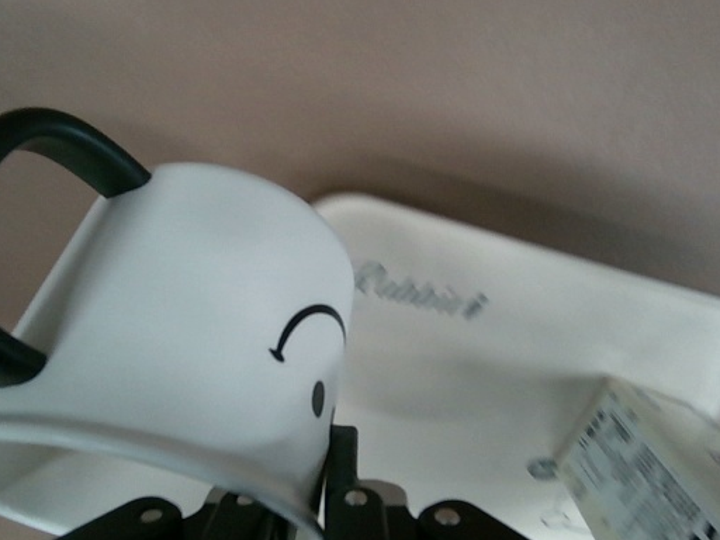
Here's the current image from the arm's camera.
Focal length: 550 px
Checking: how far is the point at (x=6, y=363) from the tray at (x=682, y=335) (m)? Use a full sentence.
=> The vector from the point at (x=6, y=363) to the tray at (x=682, y=335) has a length of 0.345 metres.
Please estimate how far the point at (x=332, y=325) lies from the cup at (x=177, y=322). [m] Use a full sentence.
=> The point at (x=332, y=325) and the cup at (x=177, y=322) are 0.044 metres apart.
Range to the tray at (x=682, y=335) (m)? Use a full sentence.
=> The distance between the lens and the tray at (x=682, y=335) is 0.327 metres.
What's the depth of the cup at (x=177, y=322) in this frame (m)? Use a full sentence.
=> The distance between the lens and the cup at (x=177, y=322) is 0.115 metres.
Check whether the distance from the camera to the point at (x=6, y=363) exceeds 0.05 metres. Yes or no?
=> yes
